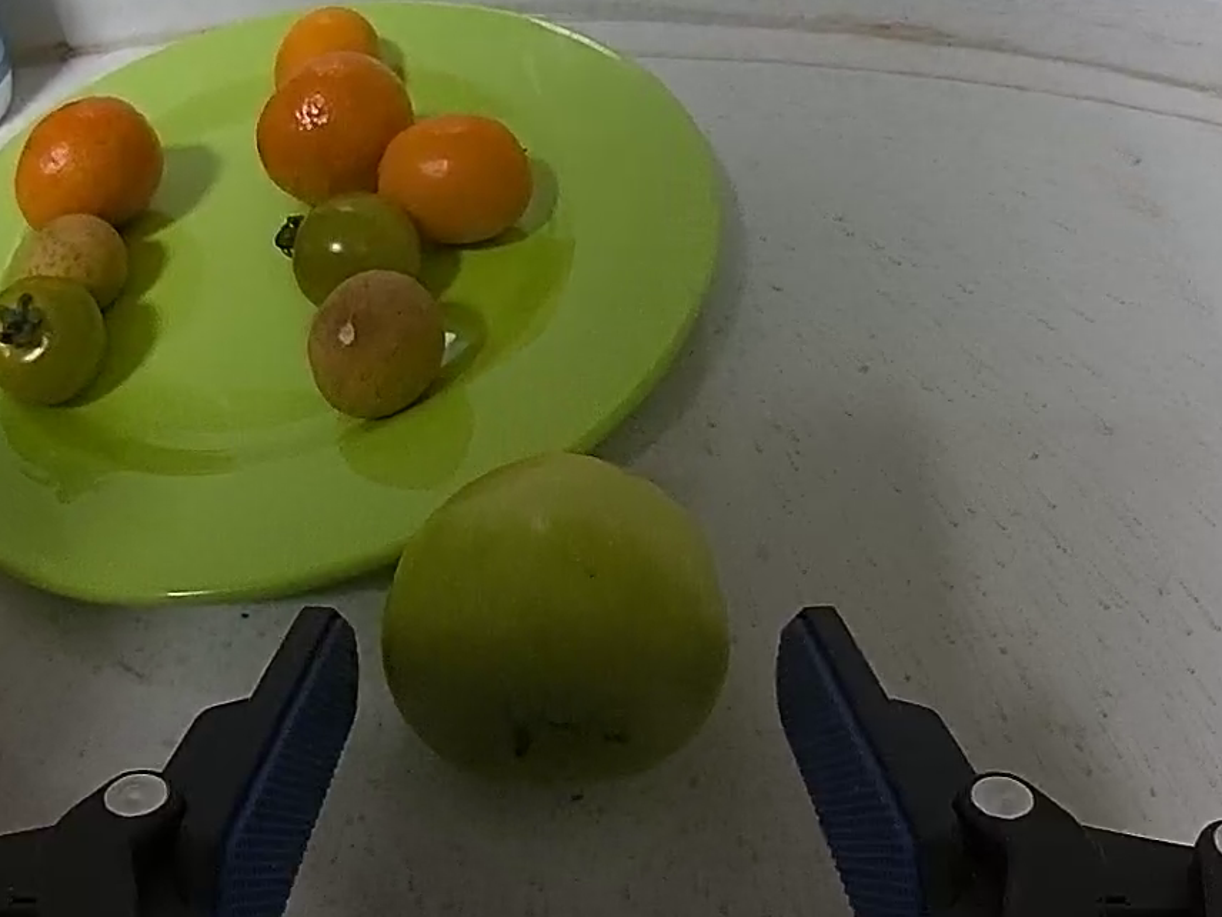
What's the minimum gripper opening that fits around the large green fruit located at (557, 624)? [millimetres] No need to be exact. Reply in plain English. 46 mm or so.
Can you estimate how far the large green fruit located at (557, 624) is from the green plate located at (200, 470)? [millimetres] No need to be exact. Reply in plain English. It comes to 94 mm.
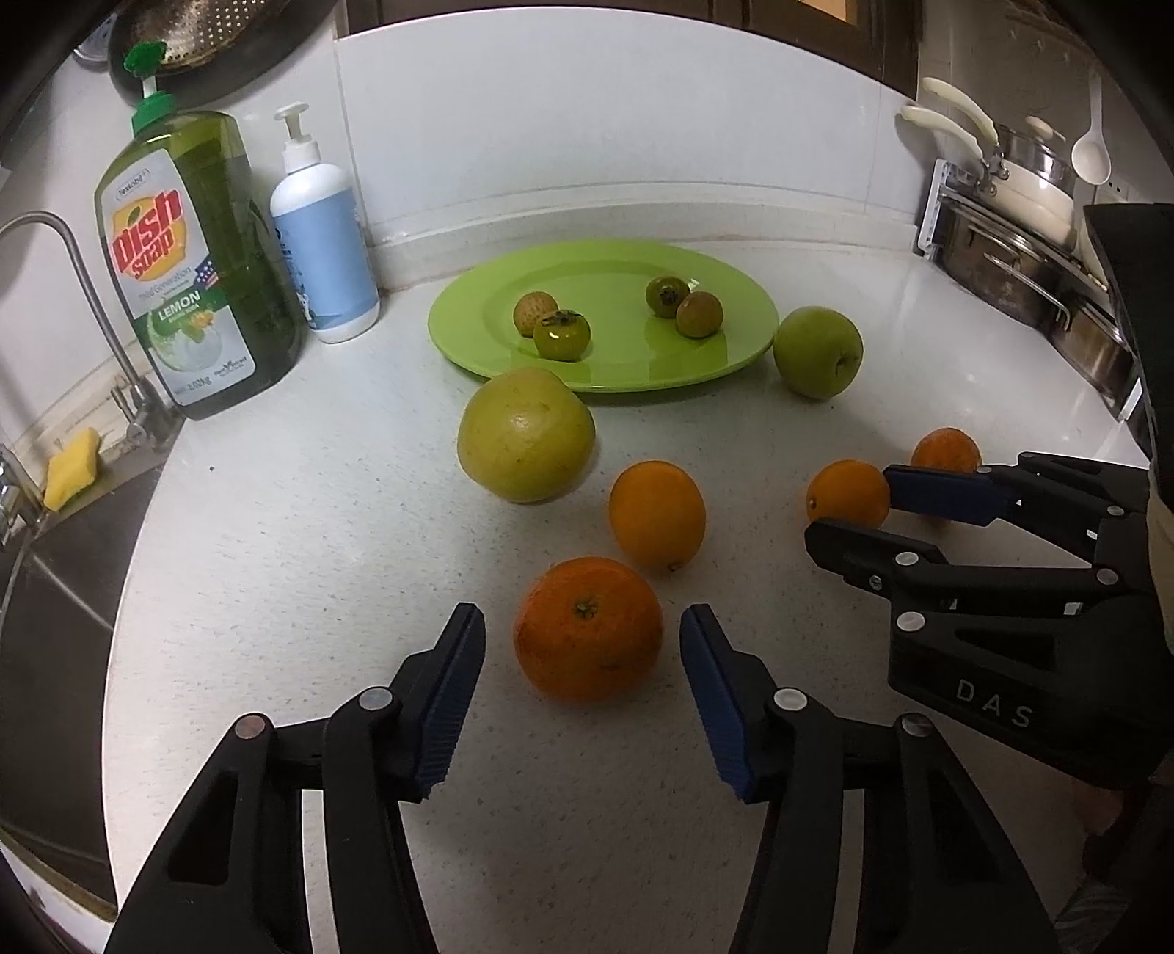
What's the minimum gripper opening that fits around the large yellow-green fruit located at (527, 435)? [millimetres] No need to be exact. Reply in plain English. 48 mm or so.
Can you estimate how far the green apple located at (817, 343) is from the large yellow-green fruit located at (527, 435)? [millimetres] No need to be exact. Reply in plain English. It comes to 150 mm.
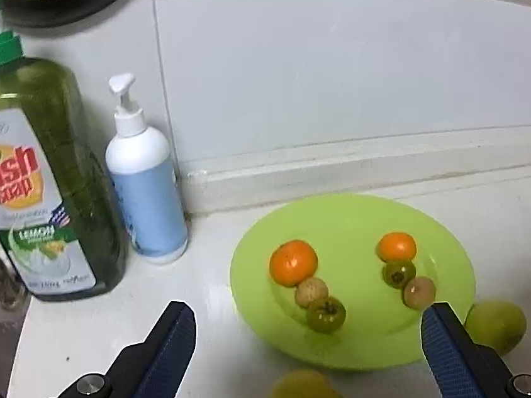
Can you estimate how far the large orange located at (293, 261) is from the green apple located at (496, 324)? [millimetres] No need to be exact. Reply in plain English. It comes to 171 mm.
